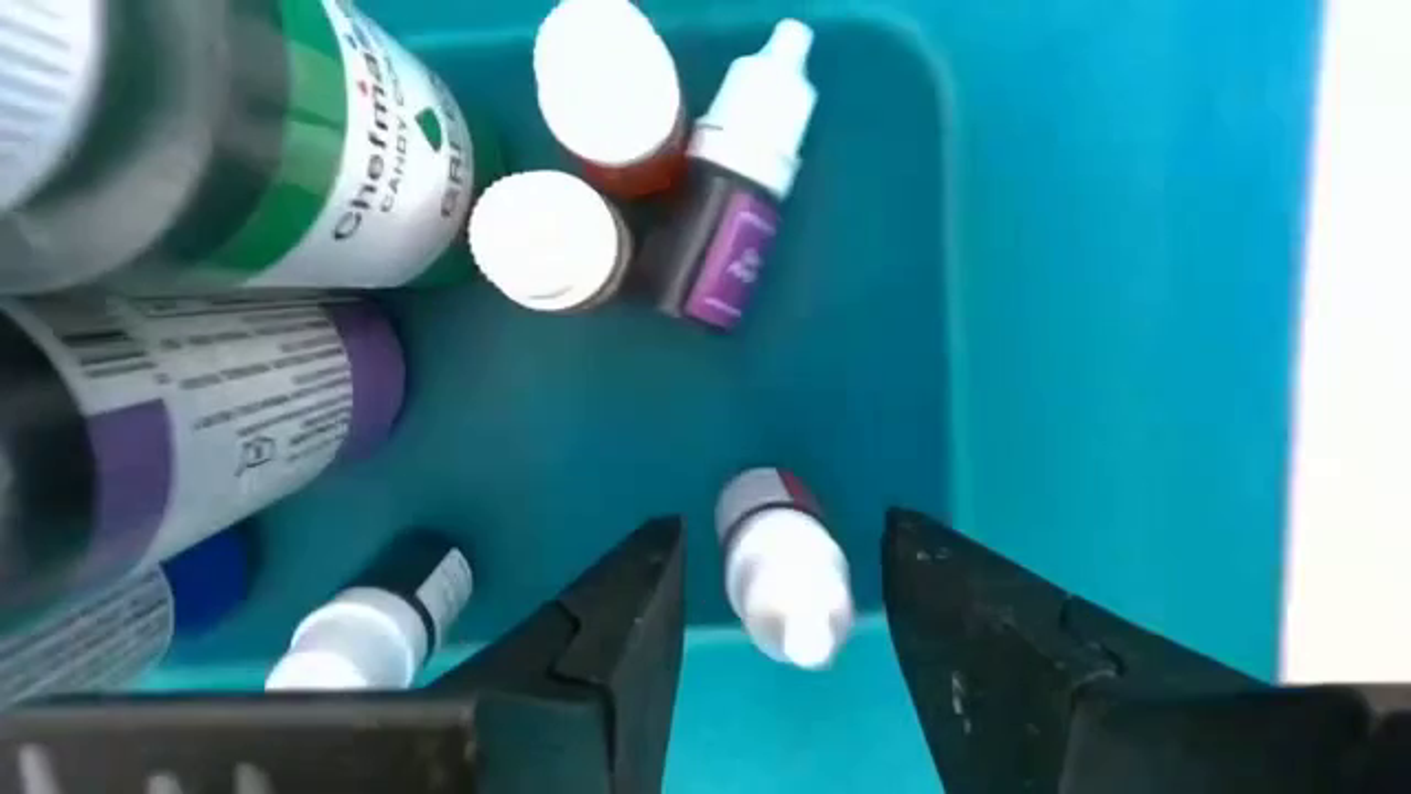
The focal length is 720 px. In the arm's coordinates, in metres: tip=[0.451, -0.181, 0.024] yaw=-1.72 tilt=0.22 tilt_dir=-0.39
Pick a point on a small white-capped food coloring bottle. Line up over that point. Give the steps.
Small white-capped food coloring bottle: at (781, 576)
Going straight down, the gripper lands at: (777, 529)
Error right in the picture ≈ -0.002 m
Error up in the picture ≈ 0.002 m
Picture right, in the arm's axes = (cos(yaw), sin(yaw)) = (cos(-1.72), sin(-1.72)) = (-0.149, -0.989)
Picture up, in the arm's axes = (-sin(yaw), cos(yaw)) = (0.989, -0.149)
Move = error right × picture right + error up × picture up = -0.002 × (-0.149, -0.989) + 0.002 × (0.989, -0.149) = (0.002, 0.002) m
New position = tip + move = (0.451, -0.181) + (0.002, 0.002) = (0.453, -0.179) m
Length of the move = √(0.002² + 0.002²) = 0.003 m
Already lined up (within 0.02 m)? 0.003 < 0.02, so yes
